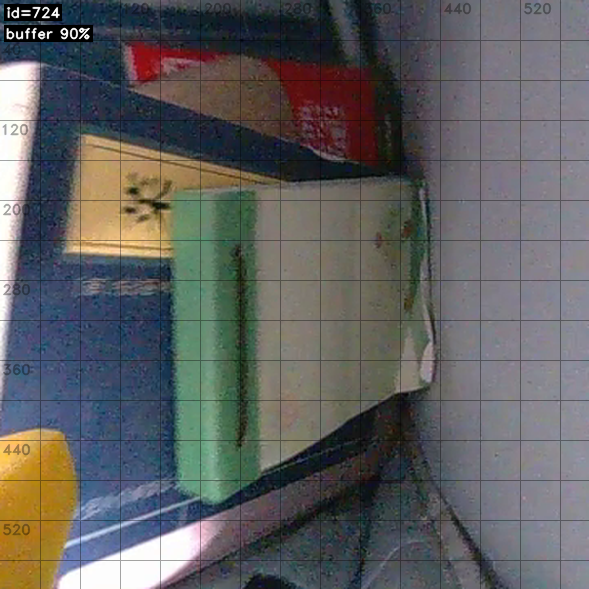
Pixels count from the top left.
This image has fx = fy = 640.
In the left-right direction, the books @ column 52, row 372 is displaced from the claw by 2.8 in to the left.
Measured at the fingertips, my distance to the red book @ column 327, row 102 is 8.0 in.
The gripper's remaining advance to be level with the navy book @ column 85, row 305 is 2.7 in.
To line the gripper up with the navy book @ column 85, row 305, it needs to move 2.6 in to the left.
